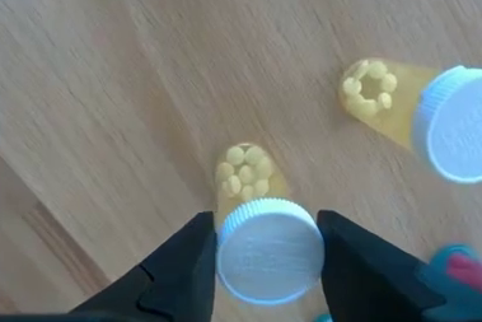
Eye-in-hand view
<question>After the wrist spins the camera half a turn around its viewing axis, where would the white cap at (271, 243) be relative to the yellow bottle at (455, 112): left or right? Format: JSON</question>
<answer>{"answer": "right"}</answer>
<question>Would a small pan to the left move the yellow bottle at (455, 112) closer to the edge of the picture? Format: JSON</question>
<answer>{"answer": "yes"}</answer>
